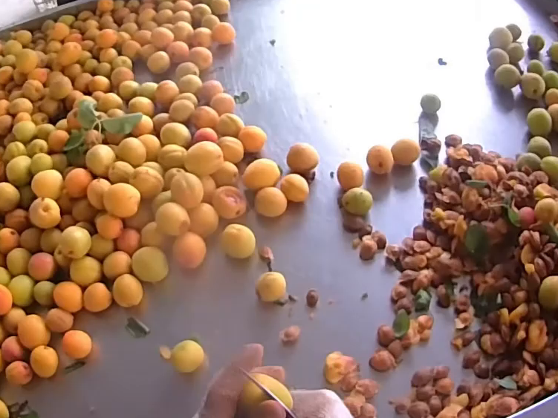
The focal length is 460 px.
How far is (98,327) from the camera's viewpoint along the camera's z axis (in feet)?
1.750

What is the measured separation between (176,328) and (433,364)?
1.019 feet

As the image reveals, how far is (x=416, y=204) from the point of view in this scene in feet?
2.036

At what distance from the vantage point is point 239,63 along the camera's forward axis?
826mm

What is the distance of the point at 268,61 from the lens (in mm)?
824

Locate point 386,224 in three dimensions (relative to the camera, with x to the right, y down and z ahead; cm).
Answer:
(14.5, 2.2, 60.2)

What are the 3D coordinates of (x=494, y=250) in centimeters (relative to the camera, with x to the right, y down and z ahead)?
(28.0, 5.5, 54.3)

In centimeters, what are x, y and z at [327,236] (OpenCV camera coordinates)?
(6.4, 3.6, 60.3)

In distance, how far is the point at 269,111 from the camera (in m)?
0.745

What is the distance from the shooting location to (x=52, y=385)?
48.9 cm

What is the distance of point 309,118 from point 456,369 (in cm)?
44.6

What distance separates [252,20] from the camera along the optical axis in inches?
35.69

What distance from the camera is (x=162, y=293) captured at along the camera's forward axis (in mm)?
563

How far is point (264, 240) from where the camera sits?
61.3cm
